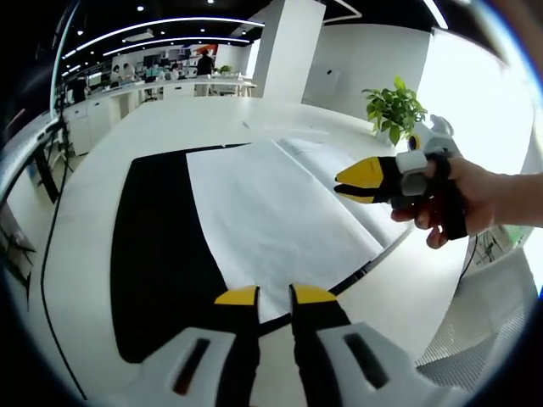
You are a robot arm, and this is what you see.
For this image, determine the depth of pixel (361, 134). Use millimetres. about 728 mm
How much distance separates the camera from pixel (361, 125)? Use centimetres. about 97 cm
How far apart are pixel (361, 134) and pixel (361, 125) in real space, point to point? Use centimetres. about 33 cm
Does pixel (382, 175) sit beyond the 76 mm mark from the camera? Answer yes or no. yes
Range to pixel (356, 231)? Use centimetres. about 21 cm
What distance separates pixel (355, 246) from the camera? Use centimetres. about 19 cm
